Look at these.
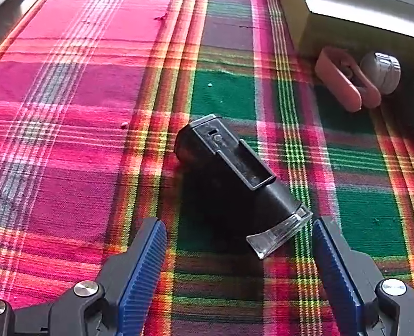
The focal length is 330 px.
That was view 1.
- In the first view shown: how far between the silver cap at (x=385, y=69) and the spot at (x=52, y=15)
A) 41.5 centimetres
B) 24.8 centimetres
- B)
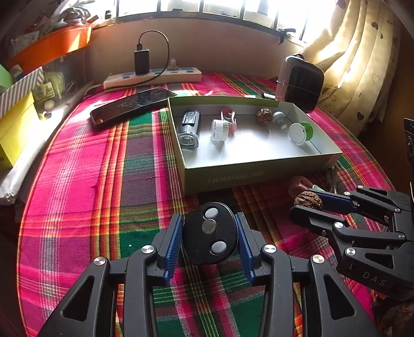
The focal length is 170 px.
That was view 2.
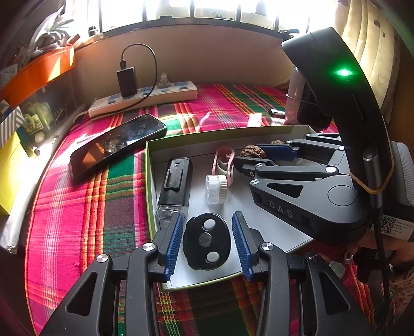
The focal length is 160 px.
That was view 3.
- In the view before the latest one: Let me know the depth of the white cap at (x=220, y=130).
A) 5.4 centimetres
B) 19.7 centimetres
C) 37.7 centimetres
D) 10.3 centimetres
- B)
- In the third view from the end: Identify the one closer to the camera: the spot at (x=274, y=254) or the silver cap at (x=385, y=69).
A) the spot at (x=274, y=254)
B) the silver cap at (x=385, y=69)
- A)
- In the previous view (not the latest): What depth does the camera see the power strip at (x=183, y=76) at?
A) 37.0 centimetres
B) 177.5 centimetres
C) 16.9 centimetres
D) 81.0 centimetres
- A)
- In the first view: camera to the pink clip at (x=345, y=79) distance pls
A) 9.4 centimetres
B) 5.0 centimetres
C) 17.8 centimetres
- C)
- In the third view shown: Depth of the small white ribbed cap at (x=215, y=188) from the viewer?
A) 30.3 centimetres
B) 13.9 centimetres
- B)
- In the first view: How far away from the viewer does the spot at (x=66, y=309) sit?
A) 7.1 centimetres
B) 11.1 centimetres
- A)
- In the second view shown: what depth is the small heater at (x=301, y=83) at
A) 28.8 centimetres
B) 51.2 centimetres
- A)
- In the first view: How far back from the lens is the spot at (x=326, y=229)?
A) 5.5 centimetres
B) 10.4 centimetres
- B)
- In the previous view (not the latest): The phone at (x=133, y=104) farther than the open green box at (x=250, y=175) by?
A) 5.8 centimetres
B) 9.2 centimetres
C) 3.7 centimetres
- B)
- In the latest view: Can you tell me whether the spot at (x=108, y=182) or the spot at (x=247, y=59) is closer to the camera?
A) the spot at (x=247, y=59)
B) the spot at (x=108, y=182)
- B)
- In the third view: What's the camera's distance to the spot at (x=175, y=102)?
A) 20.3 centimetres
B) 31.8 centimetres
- B)
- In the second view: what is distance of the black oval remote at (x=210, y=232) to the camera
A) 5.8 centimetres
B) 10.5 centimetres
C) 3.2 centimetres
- B)
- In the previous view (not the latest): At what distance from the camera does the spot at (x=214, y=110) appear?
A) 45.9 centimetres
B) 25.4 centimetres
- B)
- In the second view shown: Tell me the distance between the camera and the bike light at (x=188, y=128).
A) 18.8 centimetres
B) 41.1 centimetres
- A)
